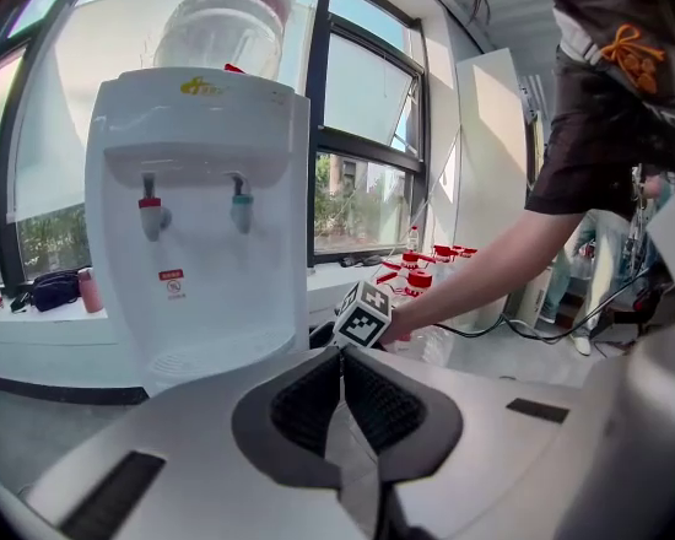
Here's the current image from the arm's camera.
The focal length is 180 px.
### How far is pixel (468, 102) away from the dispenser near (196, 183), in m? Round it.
About 1.59 meters apart.

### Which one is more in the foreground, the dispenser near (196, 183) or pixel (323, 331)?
The dispenser near (196, 183) is the nearer one.

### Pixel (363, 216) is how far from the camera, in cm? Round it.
118 centimeters.

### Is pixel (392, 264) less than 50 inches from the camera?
Yes.

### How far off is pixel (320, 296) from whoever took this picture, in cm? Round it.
The camera is 71 centimeters from pixel (320, 296).

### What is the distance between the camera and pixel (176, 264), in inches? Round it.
Approximately 8 inches.

